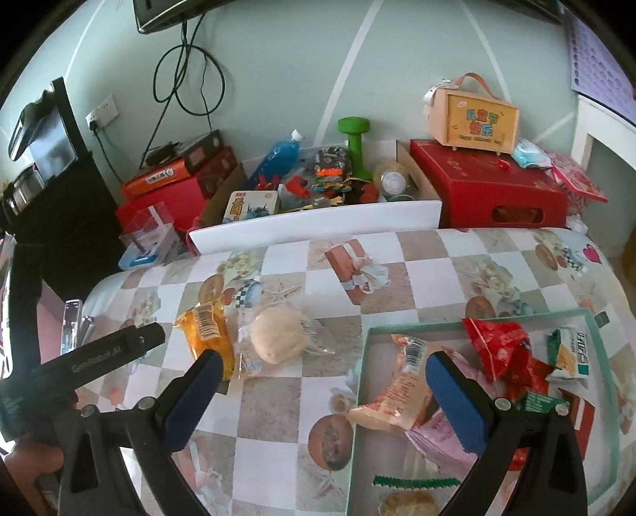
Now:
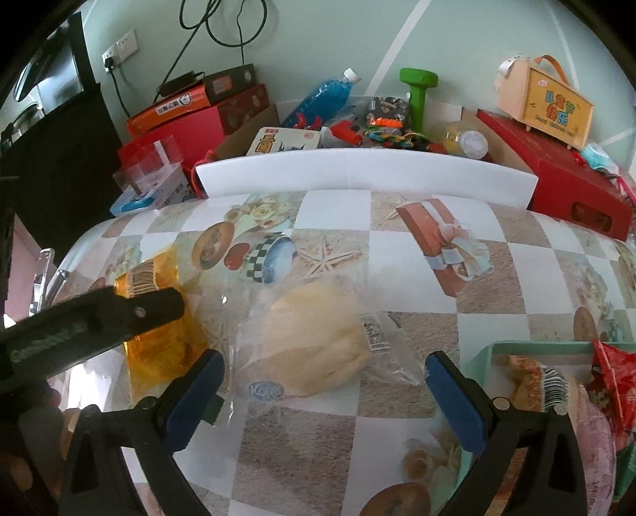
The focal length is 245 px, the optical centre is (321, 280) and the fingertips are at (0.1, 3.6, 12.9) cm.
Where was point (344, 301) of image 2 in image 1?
[291, 315]
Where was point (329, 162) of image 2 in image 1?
[280, 224]
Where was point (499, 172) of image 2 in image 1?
[406, 207]
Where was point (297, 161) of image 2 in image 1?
[258, 226]
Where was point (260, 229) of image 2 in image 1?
[240, 278]
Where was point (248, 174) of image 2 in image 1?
[226, 237]
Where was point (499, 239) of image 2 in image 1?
[399, 260]
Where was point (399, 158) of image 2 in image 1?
[327, 214]
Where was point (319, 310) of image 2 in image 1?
[273, 321]
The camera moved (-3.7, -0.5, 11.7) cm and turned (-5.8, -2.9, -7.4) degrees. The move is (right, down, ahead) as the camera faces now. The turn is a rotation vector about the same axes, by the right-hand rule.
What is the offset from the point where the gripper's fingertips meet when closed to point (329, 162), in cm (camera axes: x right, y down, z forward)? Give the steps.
In image 1: (280, 224)
Lens distortion: too large to triangulate
Depth ≈ 22.6 cm
Right of the camera ≈ 0.7 cm
Down from the camera ≈ -11.9 cm
From the fingertips = (right, down, depth) - fingertips = (0.7, -11.9, 22.6) - (0.1, 3.6, 12.9) = (0.6, -15.5, 9.7) cm
If I closed now, would that point be between the fingertips? no
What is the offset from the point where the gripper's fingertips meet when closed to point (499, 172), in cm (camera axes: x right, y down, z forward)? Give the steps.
In image 1: (406, 207)
Lens distortion: too large to triangulate
Depth ≈ 18.9 cm
Right of the camera ≈ 18.7 cm
Down from the camera ≈ -11.3 cm
From the fingertips = (right, down, depth) - fingertips = (18.7, -11.3, 18.9) - (0.1, 3.6, 12.9) = (18.6, -14.9, 6.0) cm
If I closed now, would that point be between the fingertips? no
